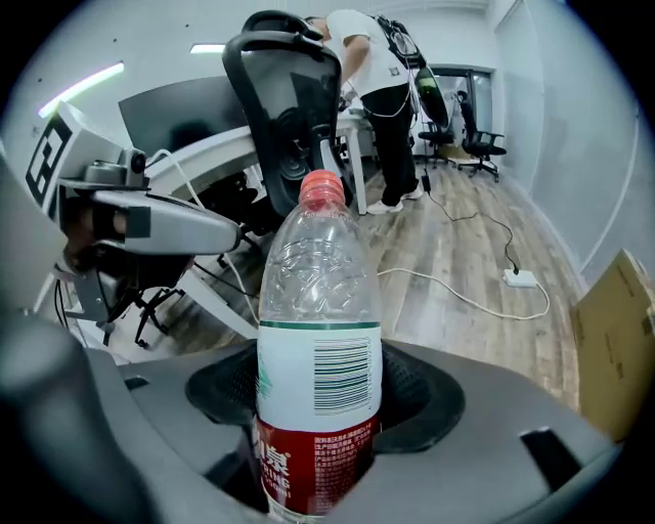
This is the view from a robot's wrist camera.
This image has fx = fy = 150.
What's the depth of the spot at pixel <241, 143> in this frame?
34.7 centimetres
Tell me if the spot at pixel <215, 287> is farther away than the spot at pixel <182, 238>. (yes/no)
yes
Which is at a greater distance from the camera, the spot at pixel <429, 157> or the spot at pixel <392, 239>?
the spot at pixel <429, 157>
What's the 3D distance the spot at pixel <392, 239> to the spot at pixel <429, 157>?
238.5 centimetres
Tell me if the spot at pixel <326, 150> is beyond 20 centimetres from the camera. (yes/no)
yes
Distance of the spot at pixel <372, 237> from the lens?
102.4 centimetres
